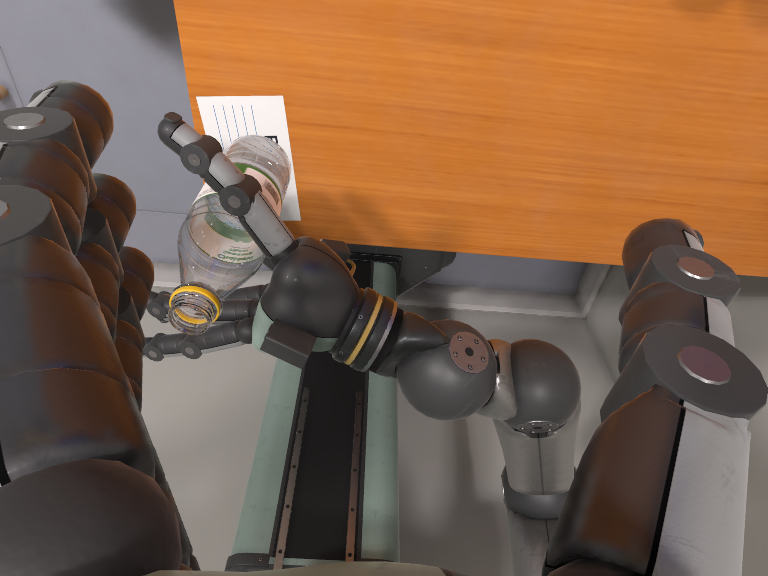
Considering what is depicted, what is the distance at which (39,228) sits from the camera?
6.8 cm

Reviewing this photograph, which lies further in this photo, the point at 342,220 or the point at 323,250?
the point at 342,220

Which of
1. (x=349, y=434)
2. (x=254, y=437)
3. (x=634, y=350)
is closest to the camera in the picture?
(x=634, y=350)

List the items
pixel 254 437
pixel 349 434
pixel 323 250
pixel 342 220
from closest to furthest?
pixel 323 250, pixel 342 220, pixel 349 434, pixel 254 437

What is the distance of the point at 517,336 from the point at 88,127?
1.392 meters

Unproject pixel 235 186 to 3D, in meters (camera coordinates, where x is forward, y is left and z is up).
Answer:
(0.310, 0.094, 0.064)

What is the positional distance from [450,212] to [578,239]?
14.2 centimetres

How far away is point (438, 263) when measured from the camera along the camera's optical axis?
1169 mm

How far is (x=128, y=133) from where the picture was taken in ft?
4.047

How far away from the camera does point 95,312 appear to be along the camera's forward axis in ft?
0.207

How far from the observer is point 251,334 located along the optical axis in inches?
13.87

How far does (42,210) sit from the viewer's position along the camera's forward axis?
0.070 metres

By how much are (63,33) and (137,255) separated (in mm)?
1267

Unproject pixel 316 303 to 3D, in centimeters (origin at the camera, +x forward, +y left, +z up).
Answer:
(33.2, 4.6, -1.0)

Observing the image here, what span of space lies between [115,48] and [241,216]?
1055mm

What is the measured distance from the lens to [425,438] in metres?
1.129

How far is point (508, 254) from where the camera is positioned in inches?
21.06

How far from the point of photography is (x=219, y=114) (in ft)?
1.437

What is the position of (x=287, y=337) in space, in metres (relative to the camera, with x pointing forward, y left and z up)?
(0.321, 0.063, -0.032)

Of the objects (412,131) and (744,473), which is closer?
(744,473)

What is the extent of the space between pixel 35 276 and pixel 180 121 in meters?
0.275

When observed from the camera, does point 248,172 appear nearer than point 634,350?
No

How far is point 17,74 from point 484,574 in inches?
58.31
